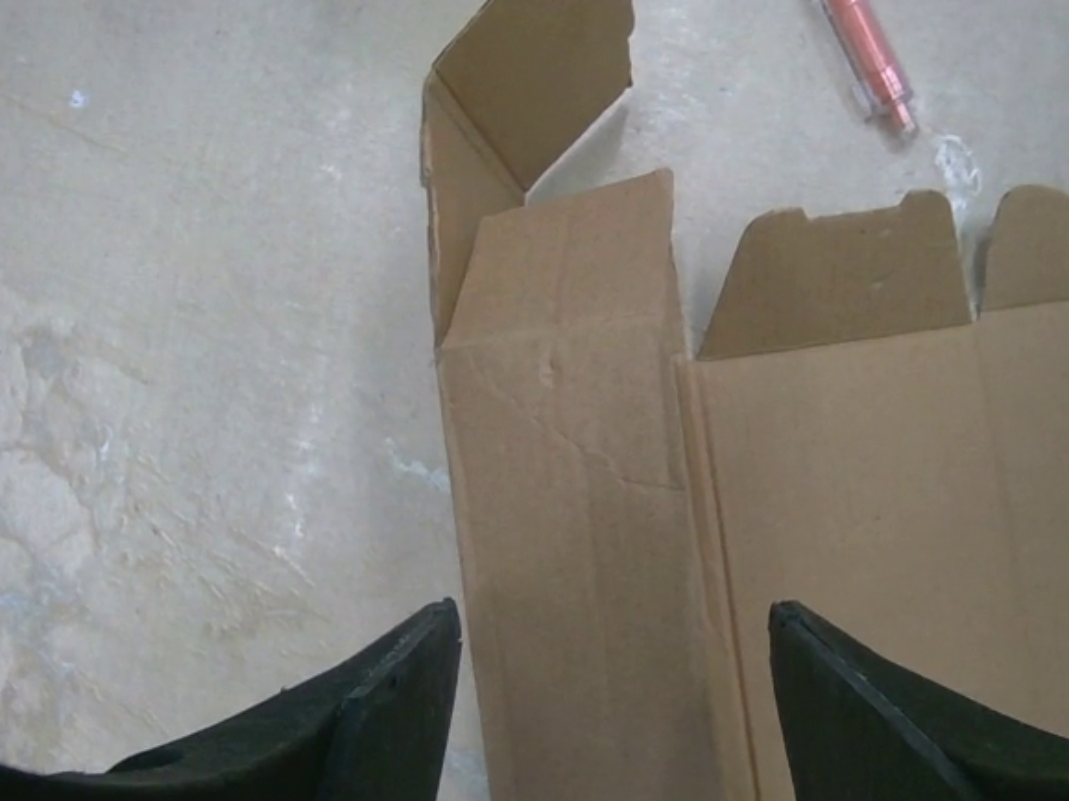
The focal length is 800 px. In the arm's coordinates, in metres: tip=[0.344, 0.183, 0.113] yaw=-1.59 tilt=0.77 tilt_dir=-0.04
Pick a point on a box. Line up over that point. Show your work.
Box: at (885, 466)
Spot straight below the gripper: (615, 594)
Offset right in the picture ≈ 0.086 m
Offset up in the picture ≈ 0.018 m
Picture right, in the arm's axes = (cos(yaw), sin(yaw)) = (cos(-1.59), sin(-1.59)) = (-0.019, -1.000)
Picture up, in the arm's axes = (-sin(yaw), cos(yaw)) = (1.000, -0.019)
Move = offset right × picture right + offset up × picture up = 0.086 × (-0.019, -1.000) + 0.018 × (1.000, -0.019) = (0.016, -0.086) m
Target = tip + move = (0.344, 0.183) + (0.016, -0.086) = (0.360, 0.097) m
Length of the move = √(0.016² + (-0.086)²) = 0.087 m
Lined up already (within 0.02 m)? 0.087 ≥ 0.02, so no
